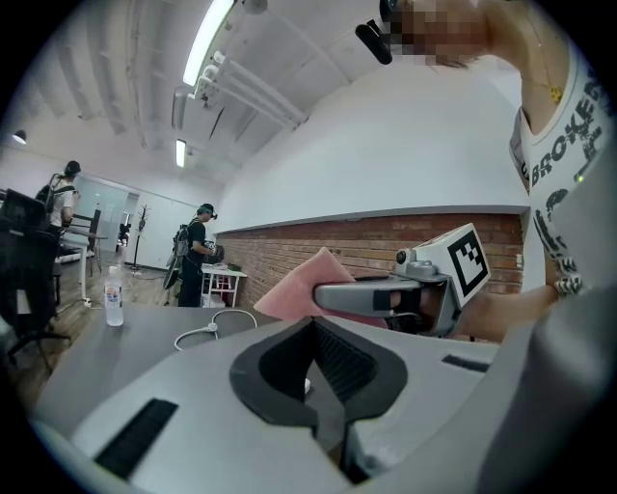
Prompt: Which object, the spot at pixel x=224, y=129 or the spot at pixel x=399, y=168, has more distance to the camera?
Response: the spot at pixel x=224, y=129

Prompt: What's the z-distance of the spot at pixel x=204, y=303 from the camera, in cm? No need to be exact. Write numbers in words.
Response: one hundred eighty-three centimetres

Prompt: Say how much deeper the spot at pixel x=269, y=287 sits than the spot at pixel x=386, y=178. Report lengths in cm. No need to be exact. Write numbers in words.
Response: eighty-five centimetres

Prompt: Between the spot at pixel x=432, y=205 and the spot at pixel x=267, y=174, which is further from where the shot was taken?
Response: the spot at pixel x=267, y=174

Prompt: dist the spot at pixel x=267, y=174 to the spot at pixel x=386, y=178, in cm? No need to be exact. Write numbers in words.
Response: one hundred seventy-four centimetres

